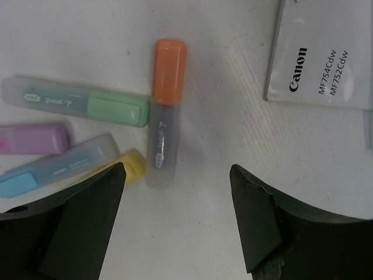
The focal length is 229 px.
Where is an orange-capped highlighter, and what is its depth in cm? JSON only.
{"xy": [164, 114], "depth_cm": 17.2}
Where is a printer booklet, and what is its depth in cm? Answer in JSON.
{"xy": [320, 58], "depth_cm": 15.7}
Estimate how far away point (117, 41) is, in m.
0.172
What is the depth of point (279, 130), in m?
0.183
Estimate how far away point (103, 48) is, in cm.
17.4
